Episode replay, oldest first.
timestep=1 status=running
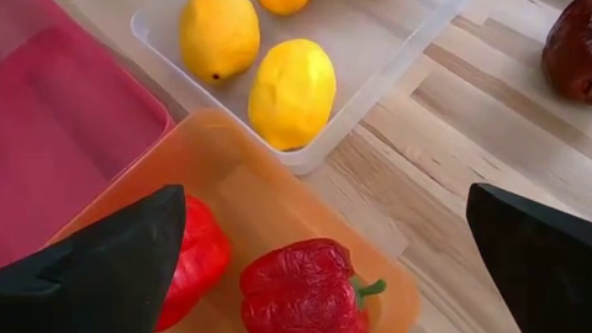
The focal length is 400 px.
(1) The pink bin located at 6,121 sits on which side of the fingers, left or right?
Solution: Left
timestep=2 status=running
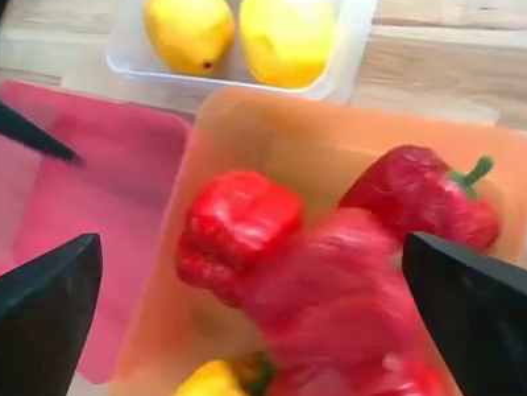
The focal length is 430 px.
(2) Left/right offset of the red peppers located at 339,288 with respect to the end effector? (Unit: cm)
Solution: 4.2 centimeters to the right
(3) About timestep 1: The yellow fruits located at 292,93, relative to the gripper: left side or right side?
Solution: Left
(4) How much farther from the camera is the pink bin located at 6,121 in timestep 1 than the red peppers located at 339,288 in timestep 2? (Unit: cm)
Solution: 17.7 centimeters
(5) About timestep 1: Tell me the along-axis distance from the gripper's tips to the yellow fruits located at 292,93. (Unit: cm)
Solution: Roughly 17.5 centimeters
